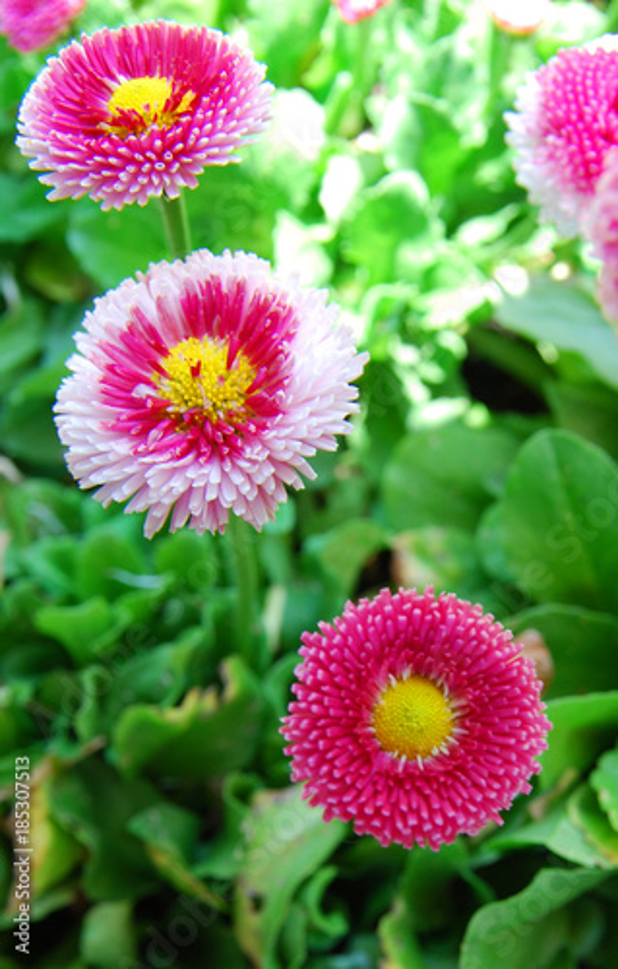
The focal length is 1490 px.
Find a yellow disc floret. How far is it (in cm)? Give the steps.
Position in the image: (206, 378)
Opposite edges: (163, 367), (247, 390)
Apparent span = √((247 - 163)² + (390 - 367)²) = 87 px
Real span ≈ 1.1 cm
Depth = focal length · real span / apparent span = 1490 · 1.1 / 87 = 18.8 cm
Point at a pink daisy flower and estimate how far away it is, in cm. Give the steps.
Position in the image: (204, 390)
Opposite edges: (68, 460), (343, 328)
Apparent span = √((343 - 68)² + (460 - 328)²) = 305 px
Real span ≈ 3.7 cm
Depth = focal length · real span / apparent span = 1490 · 3.7 / 305 = 18.1 cm
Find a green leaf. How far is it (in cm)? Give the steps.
Position in the image: (194, 731)
Opposite edges: (119, 758), (260, 706)
Apparent span = √((260 - 119)² + (758 - 706)²) = 150 px
Real span ≈ 2.8 cm
Depth = focal length · real span / apparent span = 1490 · 2.8 / 150 = 27.8 cm
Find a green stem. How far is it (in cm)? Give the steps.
Position in the image: (245, 588)
Opposite edges: (239, 518), (254, 667)
Apparent span = √((254 - 239)² + (667 - 518)²) = 150 px
Real span ≈ 2.5 cm
Depth = focal length · real span / apparent span = 1490 · 2.5 / 150 = 24.8 cm
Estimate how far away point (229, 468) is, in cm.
17.6
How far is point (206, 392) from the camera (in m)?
0.181
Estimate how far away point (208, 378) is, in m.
0.182
